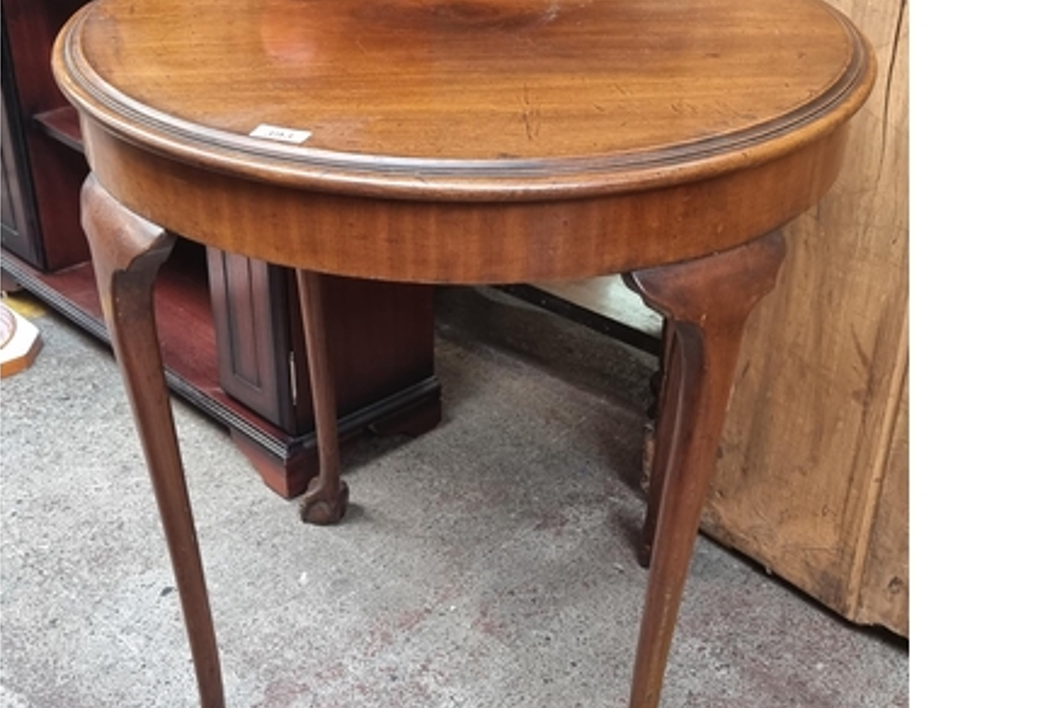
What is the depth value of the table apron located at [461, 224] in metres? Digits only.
1.4
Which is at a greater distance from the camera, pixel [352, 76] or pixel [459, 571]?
pixel [459, 571]
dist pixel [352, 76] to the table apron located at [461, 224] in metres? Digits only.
0.2
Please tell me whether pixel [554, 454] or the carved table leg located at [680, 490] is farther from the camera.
pixel [554, 454]
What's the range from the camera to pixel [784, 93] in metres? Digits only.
1.5
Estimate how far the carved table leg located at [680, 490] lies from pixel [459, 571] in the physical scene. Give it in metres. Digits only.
0.6
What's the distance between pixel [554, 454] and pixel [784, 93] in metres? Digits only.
1.0
